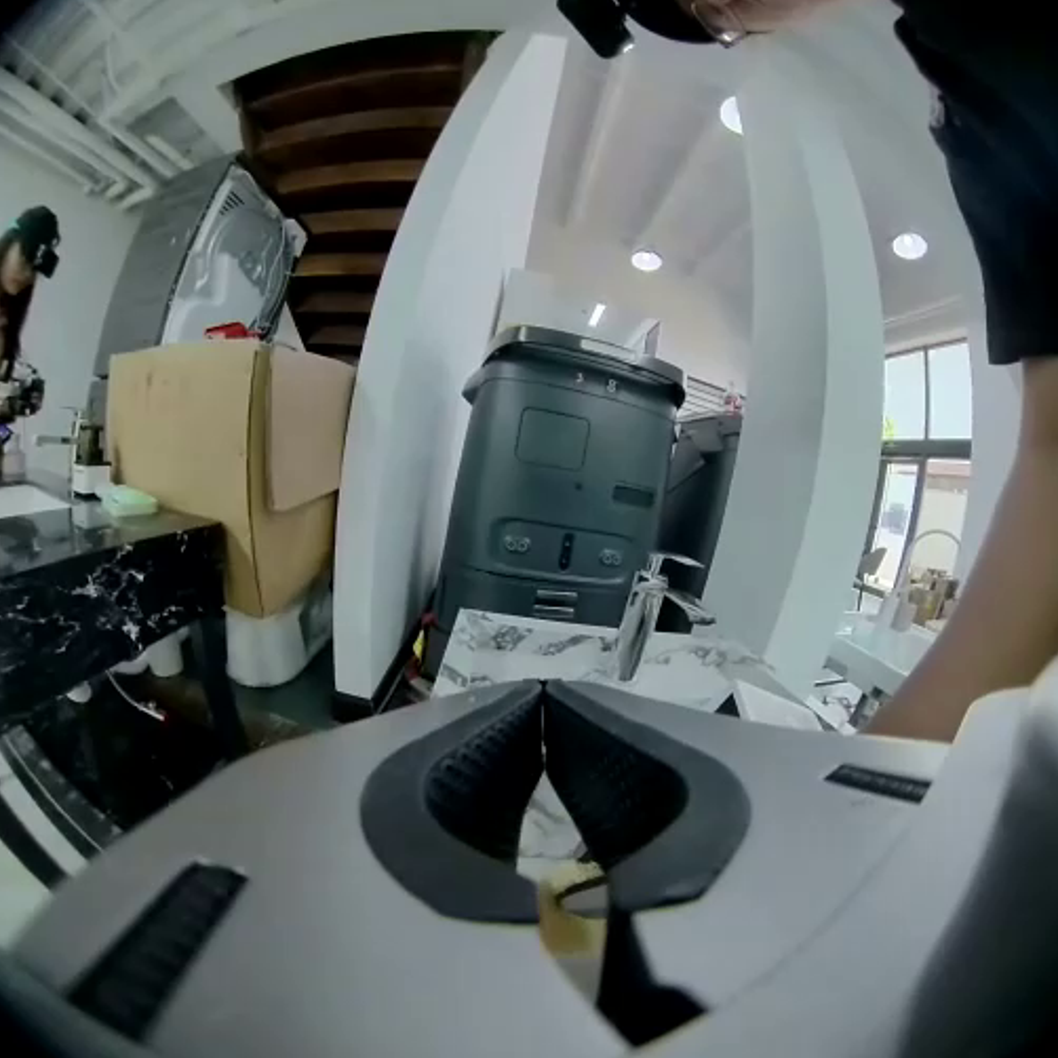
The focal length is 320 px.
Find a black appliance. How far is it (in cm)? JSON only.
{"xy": [561, 485], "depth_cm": 71.6}
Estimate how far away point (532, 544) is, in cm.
72.8
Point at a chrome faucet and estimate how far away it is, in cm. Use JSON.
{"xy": [639, 614], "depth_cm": 37.0}
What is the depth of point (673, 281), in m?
4.132
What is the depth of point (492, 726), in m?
0.078
